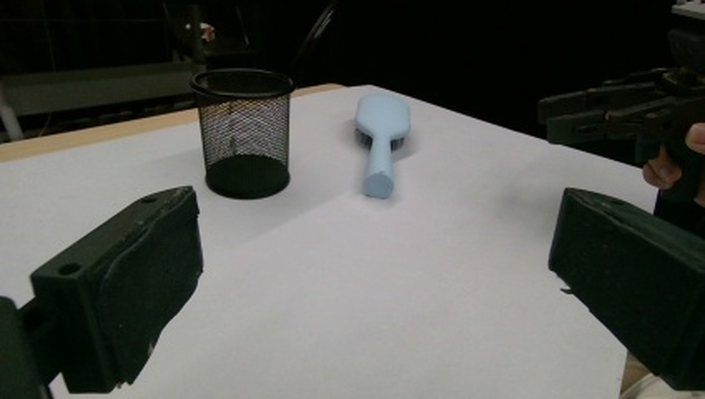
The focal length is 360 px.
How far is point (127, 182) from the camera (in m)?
0.340
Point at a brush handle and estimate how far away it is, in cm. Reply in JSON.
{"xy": [378, 188], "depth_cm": 36.0}
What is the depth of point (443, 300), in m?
0.258
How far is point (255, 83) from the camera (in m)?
0.337
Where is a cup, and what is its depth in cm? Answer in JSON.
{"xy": [243, 95], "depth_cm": 28.4}
